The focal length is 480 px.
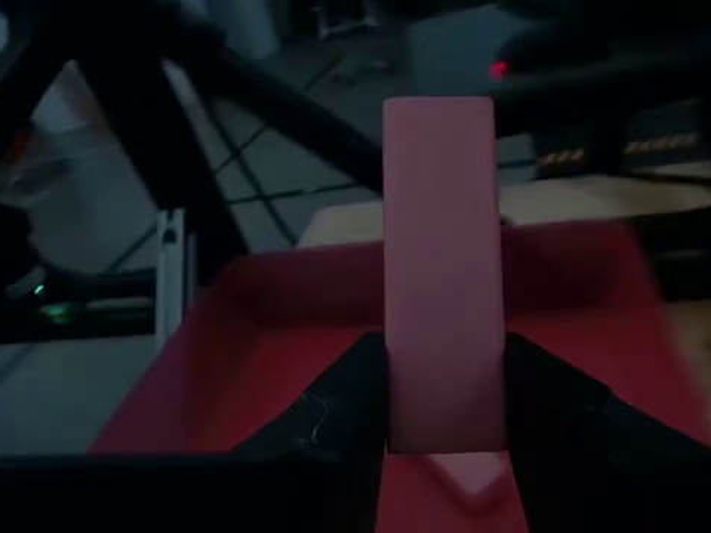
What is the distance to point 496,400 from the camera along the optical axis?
0.093 m

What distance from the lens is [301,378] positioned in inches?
12.25

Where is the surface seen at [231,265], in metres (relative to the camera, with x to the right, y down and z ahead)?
(-0.083, 0.000, 0.336)

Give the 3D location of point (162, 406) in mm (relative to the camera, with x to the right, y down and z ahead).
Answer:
(-98, 72, 253)

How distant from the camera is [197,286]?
32.5 centimetres

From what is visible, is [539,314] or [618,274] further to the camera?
[539,314]

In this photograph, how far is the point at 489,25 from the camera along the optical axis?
0.748 meters

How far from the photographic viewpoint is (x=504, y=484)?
0.697ft

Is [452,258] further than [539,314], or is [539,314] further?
[539,314]

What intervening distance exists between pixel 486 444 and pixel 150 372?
0.696 feet

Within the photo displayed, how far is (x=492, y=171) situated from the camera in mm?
102

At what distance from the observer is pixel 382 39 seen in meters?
4.277

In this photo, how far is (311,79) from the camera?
4214mm

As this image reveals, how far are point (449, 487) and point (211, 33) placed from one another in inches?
10.50

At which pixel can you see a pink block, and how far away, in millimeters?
(437, 253), 100 millimeters

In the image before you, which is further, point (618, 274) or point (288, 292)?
point (288, 292)

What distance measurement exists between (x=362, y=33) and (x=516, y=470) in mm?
4772

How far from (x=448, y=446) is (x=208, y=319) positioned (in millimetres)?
237
